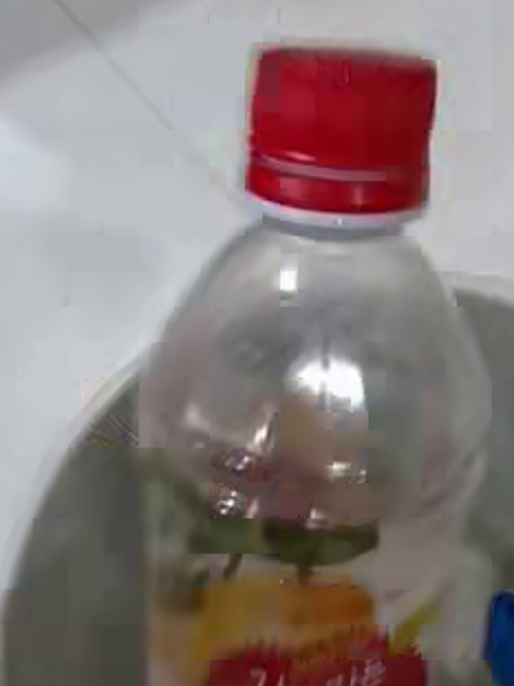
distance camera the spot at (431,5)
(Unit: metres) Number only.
0.581
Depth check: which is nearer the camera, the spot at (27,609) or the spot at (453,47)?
spot at (27,609)
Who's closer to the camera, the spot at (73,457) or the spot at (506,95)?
spot at (73,457)
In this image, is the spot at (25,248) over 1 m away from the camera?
no
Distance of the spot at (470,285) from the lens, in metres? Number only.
0.248
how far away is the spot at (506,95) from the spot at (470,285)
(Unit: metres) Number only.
0.333
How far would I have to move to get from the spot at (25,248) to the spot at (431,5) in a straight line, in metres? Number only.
0.310
